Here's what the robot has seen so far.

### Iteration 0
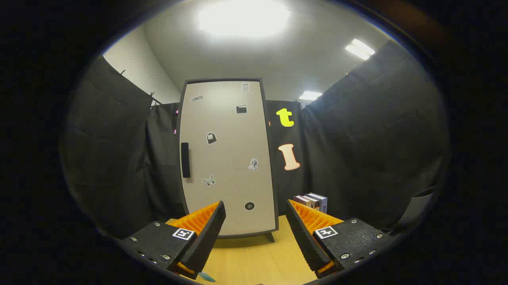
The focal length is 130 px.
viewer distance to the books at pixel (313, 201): 499 mm
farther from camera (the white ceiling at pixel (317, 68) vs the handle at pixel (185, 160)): the white ceiling
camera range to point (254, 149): 463 mm

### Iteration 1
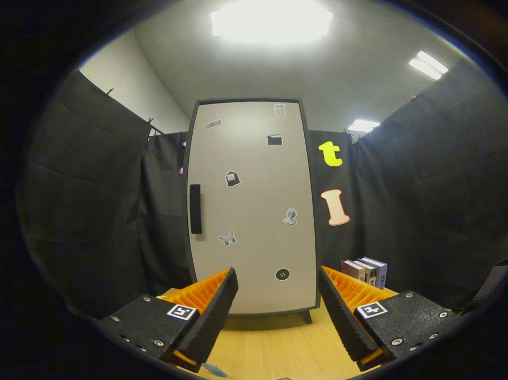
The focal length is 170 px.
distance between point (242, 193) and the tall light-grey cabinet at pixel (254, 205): 46 mm
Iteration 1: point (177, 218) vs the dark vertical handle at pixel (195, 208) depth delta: 680 mm

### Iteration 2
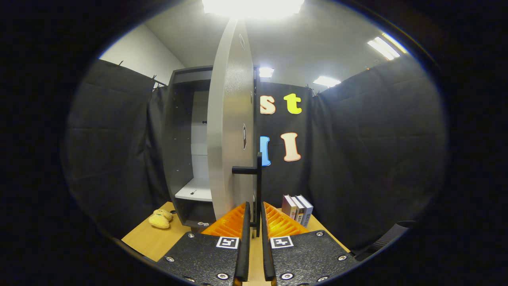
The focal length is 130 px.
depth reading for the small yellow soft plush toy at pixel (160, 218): 443 mm
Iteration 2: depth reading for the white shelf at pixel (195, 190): 503 mm
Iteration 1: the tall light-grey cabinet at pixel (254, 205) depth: 429 mm

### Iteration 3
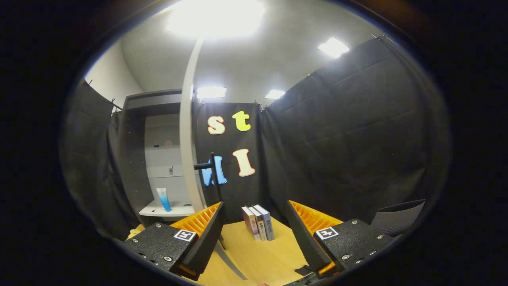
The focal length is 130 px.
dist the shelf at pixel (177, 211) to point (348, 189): 887 mm
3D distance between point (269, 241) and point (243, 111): 1485 mm
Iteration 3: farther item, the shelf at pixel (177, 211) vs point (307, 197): point (307, 197)

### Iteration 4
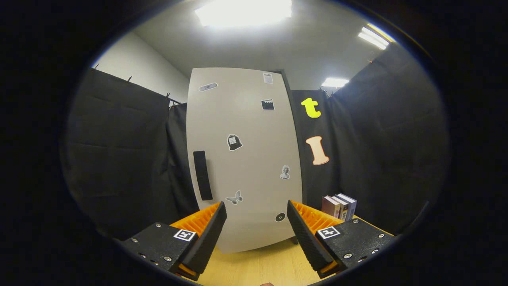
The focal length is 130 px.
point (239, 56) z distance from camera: 1514 mm
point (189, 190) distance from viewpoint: 906 mm
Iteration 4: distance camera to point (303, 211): 112 mm
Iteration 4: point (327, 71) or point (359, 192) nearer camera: point (359, 192)

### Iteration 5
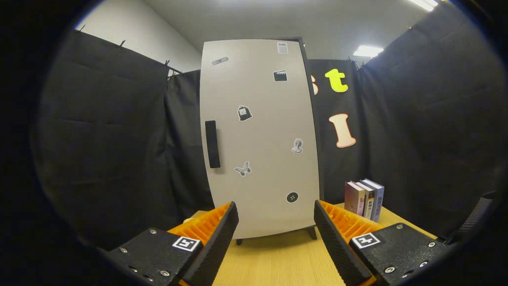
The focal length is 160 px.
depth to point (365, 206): 514 mm
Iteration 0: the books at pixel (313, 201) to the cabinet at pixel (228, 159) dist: 428 mm
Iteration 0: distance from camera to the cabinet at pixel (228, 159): 442 mm
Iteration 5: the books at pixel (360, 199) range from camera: 526 mm
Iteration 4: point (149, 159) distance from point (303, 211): 1108 mm
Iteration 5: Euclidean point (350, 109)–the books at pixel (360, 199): 971 mm
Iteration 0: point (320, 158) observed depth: 1065 mm
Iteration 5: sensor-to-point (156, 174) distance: 955 mm
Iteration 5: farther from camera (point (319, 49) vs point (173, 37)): point (319, 49)
